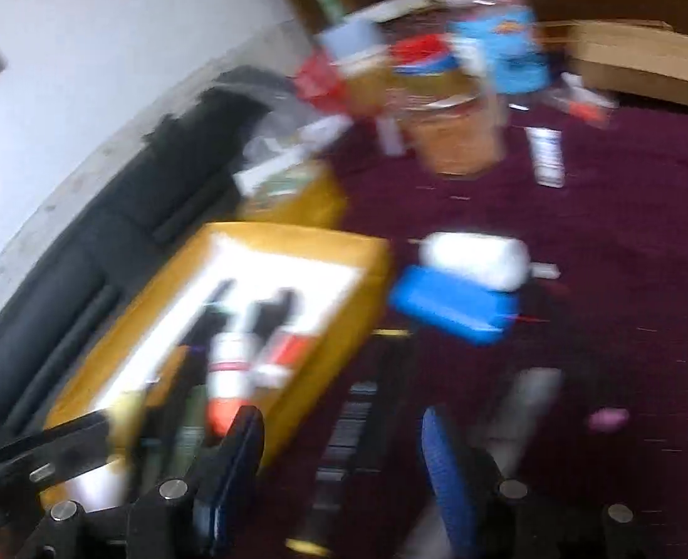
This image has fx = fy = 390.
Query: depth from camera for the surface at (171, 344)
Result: 346 mm
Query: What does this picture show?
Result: A blurry view from above a gripper shows a dark maroon surface with an open yellow box of assorted items, a blue object, a white object, jars and other clutter.
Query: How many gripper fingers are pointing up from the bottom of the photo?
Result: There are two gripper fingers.
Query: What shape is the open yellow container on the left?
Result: Rectangular, like a shallow box
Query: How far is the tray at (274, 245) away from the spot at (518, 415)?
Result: 266 mm
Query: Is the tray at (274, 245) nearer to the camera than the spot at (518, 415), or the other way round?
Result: The spot at (518, 415)
